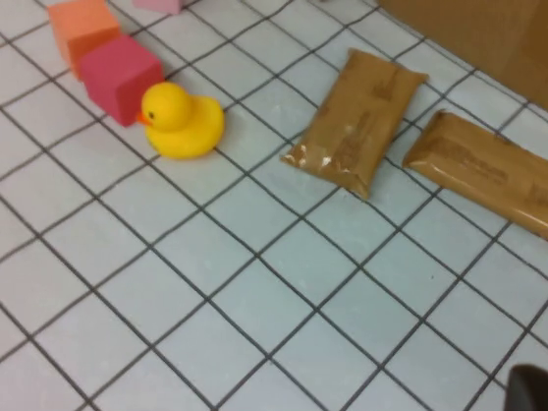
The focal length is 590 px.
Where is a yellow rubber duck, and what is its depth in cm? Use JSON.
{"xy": [184, 123], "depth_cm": 37.0}
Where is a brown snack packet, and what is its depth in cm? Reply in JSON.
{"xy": [344, 145], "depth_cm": 38.3}
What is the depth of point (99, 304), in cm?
33.0
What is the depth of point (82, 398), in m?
0.303
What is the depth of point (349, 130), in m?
0.391
